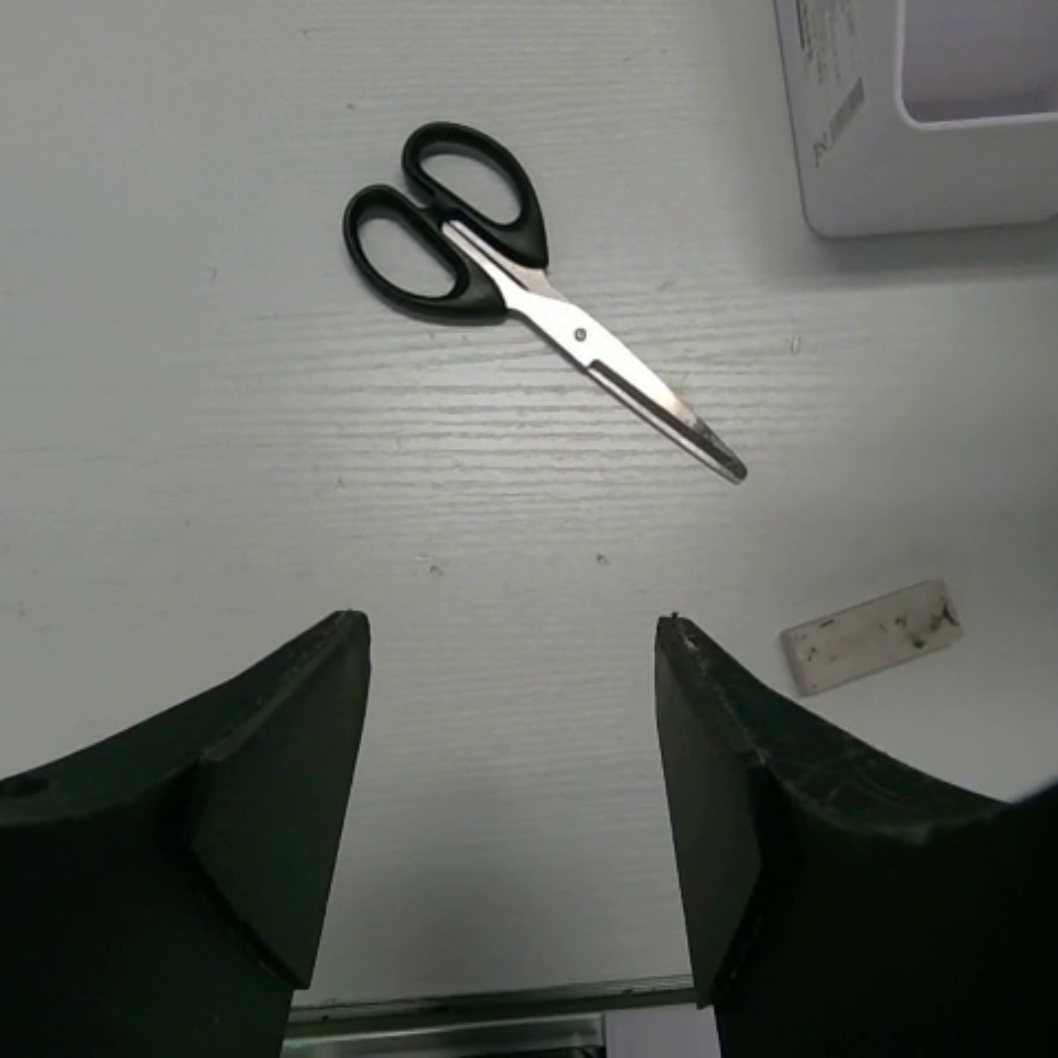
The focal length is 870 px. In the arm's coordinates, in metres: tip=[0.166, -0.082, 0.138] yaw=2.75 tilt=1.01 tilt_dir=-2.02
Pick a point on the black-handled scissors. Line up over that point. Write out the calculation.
Black-handled scissors: pixel (494, 263)
Where the gripper would land: (491, 640)
Error right in the image ≈ 0.000 m
Error up in the image ≈ 0.123 m
Image right, in the arm's axes = (cos(yaw), sin(yaw)) = (cos(2.75), sin(2.75)) = (-0.924, 0.382)
Image up, in the arm's axes = (-sin(yaw), cos(yaw)) = (-0.382, -0.924)
Move = error right · image right + error up · image up = 0.000 · (-0.924, 0.382) + 0.123 · (-0.382, -0.924) = (-0.047, -0.114) m
Goal = tip + move = (0.166, -0.082) + (-0.047, -0.114) = (0.119, -0.196) m
Length of the move = √((-0.047)² + (-0.114)²) = 0.123 m
Already lined up (within 0.02 m)? 0.123 ≥ 0.02, so no
